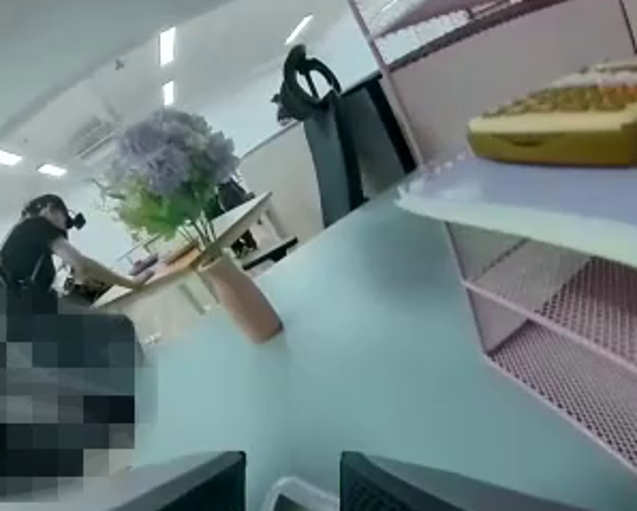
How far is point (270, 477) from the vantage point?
0.237 metres

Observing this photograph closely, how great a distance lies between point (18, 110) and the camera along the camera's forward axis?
1.618 metres

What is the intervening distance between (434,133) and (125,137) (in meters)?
0.698

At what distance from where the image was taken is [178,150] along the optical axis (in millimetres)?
261

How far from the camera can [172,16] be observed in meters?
1.978

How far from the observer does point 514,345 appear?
24.6 centimetres

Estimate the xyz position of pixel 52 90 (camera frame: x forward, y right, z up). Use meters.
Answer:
(1.728, -1.803, 1.214)

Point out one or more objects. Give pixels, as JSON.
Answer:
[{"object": "yellow calculator", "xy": [597, 107]}]

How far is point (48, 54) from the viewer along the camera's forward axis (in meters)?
1.640

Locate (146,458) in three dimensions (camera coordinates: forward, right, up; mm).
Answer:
(319, -213, -251)

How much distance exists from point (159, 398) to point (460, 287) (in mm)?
458

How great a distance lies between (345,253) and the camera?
577 mm

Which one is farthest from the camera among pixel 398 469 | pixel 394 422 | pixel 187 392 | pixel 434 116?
pixel 434 116

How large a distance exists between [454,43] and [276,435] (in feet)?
2.362

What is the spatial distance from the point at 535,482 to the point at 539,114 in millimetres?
200

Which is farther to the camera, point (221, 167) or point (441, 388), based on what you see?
point (221, 167)

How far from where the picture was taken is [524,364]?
8.91 inches

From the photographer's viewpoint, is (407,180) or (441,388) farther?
(407,180)
